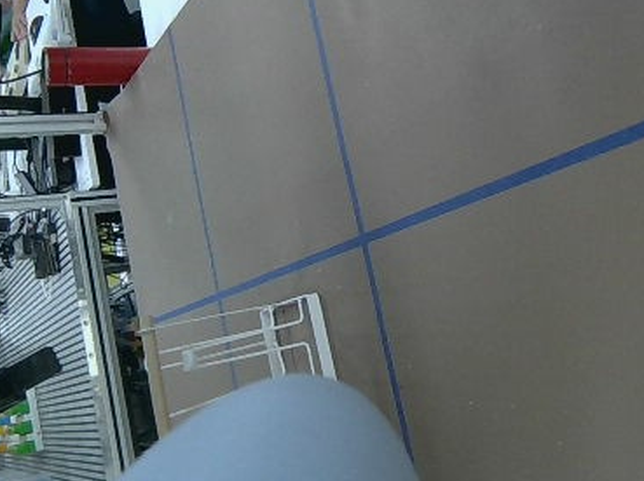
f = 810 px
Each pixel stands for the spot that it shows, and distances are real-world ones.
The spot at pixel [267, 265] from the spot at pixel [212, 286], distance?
~0.195 m
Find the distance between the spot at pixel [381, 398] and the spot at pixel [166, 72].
~0.644 m
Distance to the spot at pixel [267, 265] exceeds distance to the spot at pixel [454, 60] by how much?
~0.355 m
